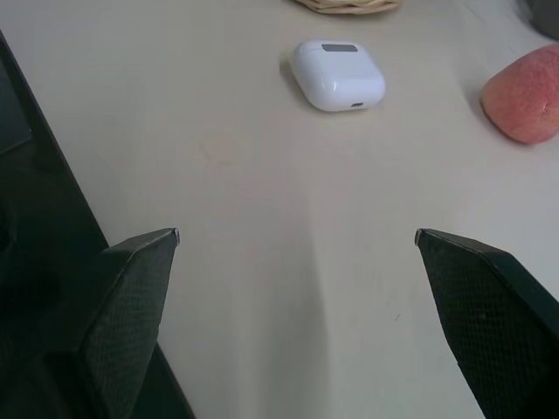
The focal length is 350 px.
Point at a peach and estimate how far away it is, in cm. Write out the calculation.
Location: (524, 97)
Opposite edges: (519, 58), (519, 141)
Span in pixels = 141 - 58 = 83 px
Real span: about 5.8 cm
Depth = focal length * real span / span in pixels = 350 * 5.8 / 83 = 24.5 cm
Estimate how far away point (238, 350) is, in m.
0.126
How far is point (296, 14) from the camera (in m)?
0.257
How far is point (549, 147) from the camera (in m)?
0.262
